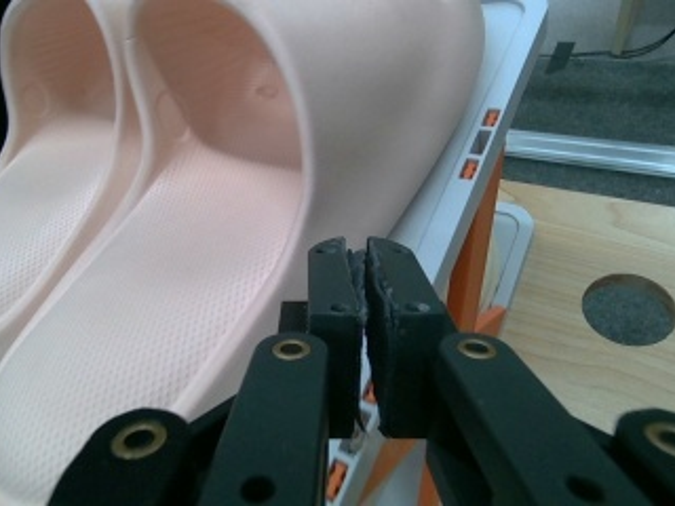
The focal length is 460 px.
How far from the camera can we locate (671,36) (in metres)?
1.249

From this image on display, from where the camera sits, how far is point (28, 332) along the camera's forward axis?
0.150 metres

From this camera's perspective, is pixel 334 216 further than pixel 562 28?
No

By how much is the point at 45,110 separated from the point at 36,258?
0.303ft

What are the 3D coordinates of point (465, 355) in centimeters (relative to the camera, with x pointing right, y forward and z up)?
(1.9, 7.0, -1.6)

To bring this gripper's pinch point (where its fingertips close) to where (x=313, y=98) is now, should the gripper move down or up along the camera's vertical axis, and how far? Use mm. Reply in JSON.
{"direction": "up", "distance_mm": 49}

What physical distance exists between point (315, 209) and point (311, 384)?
7.5 cm

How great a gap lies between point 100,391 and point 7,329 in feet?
0.204

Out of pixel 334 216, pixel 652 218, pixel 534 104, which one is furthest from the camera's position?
pixel 534 104

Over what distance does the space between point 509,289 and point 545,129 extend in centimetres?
107.2

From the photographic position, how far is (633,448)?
2.15 inches

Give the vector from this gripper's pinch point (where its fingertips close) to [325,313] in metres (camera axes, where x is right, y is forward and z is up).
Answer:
(-0.006, -0.035, -0.004)

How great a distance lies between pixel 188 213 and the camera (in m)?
0.162

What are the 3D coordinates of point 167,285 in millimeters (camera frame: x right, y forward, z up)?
(-54, 145, -10)

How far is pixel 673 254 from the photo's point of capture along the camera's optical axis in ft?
0.985

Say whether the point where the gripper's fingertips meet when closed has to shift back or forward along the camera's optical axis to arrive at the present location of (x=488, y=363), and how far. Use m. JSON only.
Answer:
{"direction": "back", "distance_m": 0.044}

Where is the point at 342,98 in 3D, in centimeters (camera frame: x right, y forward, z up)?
(0.1, 13.2, 4.5)

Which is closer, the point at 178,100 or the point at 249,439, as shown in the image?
the point at 249,439

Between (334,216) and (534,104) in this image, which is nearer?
(334,216)

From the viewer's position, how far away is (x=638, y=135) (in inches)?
44.38

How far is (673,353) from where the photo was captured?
26.8 centimetres

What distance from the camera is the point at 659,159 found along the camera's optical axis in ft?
3.515

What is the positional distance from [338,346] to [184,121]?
140 millimetres

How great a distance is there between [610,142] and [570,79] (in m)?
0.268

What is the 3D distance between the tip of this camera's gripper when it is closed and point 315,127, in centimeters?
4.5

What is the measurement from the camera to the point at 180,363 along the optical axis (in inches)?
5.01

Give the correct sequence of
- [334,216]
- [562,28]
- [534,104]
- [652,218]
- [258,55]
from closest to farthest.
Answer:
1. [334,216]
2. [258,55]
3. [652,218]
4. [534,104]
5. [562,28]
